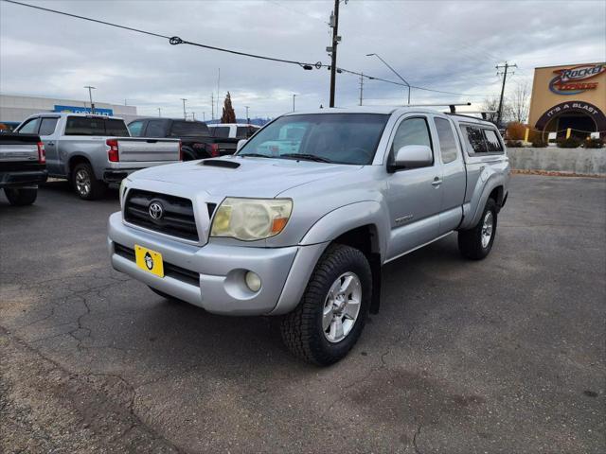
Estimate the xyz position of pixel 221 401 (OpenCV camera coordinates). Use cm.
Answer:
(-48, 103, 248)

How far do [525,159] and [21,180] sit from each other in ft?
65.6

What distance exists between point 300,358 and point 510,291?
8.77ft

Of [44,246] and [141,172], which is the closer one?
[141,172]

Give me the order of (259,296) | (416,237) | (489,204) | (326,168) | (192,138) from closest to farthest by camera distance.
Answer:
(259,296) → (326,168) → (416,237) → (489,204) → (192,138)

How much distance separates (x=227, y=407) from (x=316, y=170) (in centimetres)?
163

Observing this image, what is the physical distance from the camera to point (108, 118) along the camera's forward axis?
33.2 feet

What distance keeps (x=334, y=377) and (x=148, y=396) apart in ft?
3.78

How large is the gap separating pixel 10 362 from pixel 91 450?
1179mm

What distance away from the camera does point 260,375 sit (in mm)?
2746

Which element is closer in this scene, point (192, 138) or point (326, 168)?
point (326, 168)

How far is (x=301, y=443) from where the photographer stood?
2.17 m

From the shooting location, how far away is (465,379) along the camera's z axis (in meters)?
2.76

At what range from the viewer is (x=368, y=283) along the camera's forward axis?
3.02 meters

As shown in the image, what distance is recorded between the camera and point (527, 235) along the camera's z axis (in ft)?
22.9

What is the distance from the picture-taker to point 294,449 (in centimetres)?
213

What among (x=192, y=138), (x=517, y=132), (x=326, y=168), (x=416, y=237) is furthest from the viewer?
(x=517, y=132)

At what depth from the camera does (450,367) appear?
2.89 metres

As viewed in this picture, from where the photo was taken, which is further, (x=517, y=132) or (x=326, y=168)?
(x=517, y=132)

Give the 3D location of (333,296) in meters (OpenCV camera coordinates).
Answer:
(0.21, 0.46, 2.81)

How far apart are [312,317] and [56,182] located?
39.4 ft

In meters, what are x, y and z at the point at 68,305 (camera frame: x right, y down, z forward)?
(-2.09, 0.70, 3.75)

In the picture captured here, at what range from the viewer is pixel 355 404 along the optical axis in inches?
97.7
